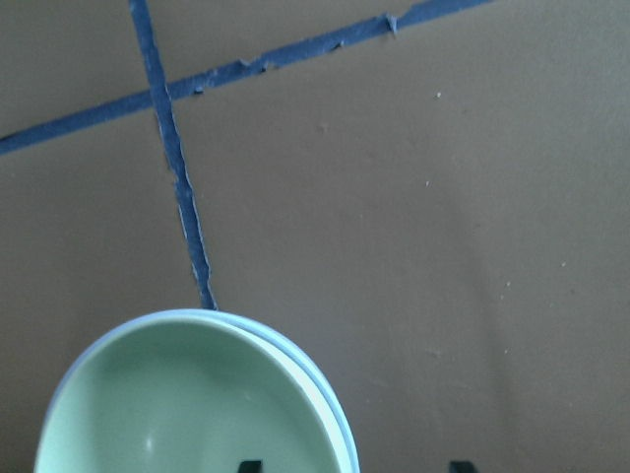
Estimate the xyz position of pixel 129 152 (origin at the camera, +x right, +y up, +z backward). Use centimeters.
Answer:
(-10.1, 4.5, -24.7)

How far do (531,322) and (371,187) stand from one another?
0.332 ft

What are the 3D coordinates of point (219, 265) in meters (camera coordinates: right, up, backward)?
(-0.051, -0.016, -0.241)

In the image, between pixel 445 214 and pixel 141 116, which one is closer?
pixel 445 214

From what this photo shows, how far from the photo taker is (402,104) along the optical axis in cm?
22.7

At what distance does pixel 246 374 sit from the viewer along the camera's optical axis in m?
0.225

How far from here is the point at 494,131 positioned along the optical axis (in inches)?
8.71

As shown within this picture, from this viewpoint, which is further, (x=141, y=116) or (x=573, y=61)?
(x=141, y=116)

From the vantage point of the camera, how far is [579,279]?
217 mm

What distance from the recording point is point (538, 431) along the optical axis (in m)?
0.220

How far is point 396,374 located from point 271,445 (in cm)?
7.1

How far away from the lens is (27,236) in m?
0.255

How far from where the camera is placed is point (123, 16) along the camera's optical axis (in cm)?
24.6

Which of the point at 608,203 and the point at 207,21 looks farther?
the point at 207,21

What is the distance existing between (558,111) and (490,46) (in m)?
0.045

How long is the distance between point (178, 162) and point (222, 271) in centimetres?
6.3

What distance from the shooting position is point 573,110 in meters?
0.217

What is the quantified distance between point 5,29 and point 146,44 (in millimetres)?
85

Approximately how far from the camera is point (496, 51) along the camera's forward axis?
0.221 meters

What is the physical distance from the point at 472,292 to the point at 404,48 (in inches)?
4.92

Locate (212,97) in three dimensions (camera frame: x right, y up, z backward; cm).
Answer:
(-5.5, 7.3, -24.0)
